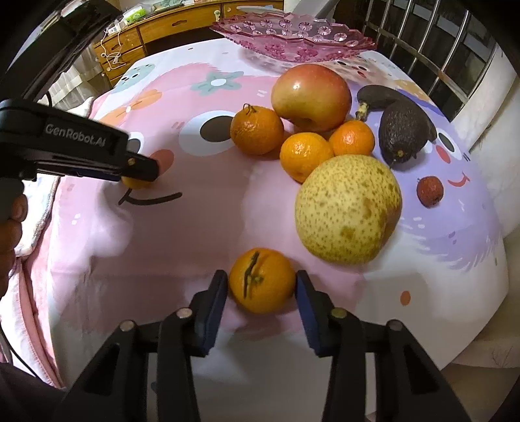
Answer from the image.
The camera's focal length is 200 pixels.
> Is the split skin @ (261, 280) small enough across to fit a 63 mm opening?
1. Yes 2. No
1
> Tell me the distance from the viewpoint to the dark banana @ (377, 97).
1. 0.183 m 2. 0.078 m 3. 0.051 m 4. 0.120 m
1
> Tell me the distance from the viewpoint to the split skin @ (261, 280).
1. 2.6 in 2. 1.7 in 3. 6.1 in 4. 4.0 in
4
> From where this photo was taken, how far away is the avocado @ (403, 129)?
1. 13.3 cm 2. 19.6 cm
1
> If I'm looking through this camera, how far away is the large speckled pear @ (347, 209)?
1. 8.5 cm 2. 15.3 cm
1
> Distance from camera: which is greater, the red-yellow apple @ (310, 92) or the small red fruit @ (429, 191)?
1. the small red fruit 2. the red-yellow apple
1
